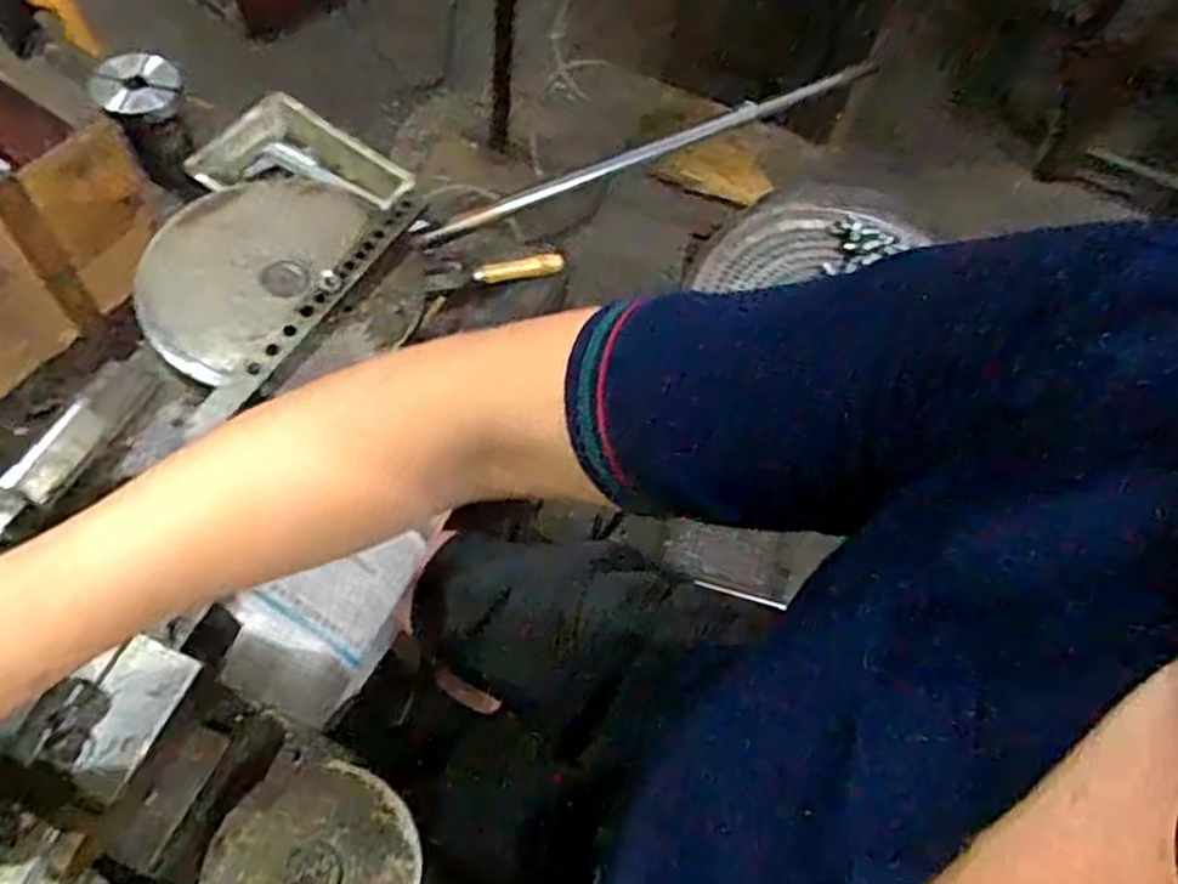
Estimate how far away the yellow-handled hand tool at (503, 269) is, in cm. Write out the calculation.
Edges: (425, 279), (565, 261)
Actual size across the line of sight ≈ 13.2 cm
Size in the image = √((565 - 425)² + (279 - 261)²) = 141 px
Focal length ≈ 810 px
Depth = focal length · actual size / size in the image = 810 · 13.2 / 141 = 75.8 cm
